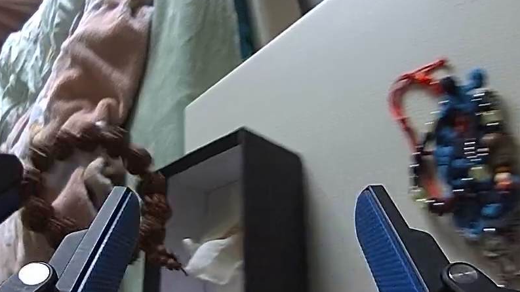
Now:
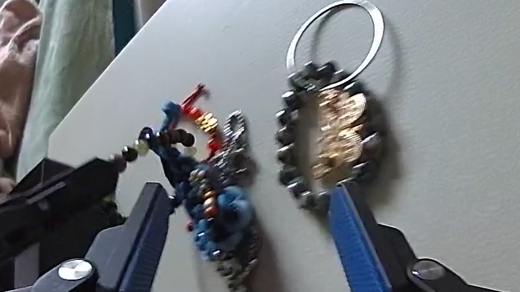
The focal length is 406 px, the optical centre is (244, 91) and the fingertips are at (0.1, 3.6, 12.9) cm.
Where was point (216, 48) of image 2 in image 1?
[450, 24]
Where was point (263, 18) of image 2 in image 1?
[502, 0]
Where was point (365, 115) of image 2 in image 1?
out of view
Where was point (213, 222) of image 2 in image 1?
[504, 193]
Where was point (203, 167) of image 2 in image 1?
[465, 138]
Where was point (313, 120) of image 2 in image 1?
out of view
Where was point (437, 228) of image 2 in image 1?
out of view
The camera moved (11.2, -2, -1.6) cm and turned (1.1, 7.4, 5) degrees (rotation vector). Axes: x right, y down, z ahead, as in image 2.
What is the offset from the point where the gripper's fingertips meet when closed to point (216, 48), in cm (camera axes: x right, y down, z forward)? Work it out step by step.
Same point in image 1: (450, 24)
Lens distortion: too large to triangulate
Depth: about 26.0 cm
Right of the camera = (x - centre x) * depth / focal length = (216 - 244) * 26.0 / 406 = -1.8 cm
Down from the camera = (y - centre y) * depth / focal length = (48 - 91) * 26.0 / 406 = -2.8 cm
Offset = (right, down, depth) - fingertips = (-1.8, -2.8, 26.0) - (0.1, 3.6, 12.9) = (-1.9, -6.4, 13.1) cm
Between the fingers? no
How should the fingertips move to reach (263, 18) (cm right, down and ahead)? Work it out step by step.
Same point in image 1: (502, 0)
Lens distortion: too large to triangulate
Depth: about 23.8 cm
Right of the camera = (x - centre x) * depth / focal length = (263 - 244) * 23.8 / 406 = 1.1 cm
Down from the camera = (y - centre y) * depth / focal length = (18 - 91) * 23.8 / 406 = -4.3 cm
Offset = (right, down, depth) - fingertips = (1.1, -4.3, 23.8) - (0.1, 3.6, 12.9) = (1.0, -7.9, 10.9) cm
Between the fingers? no
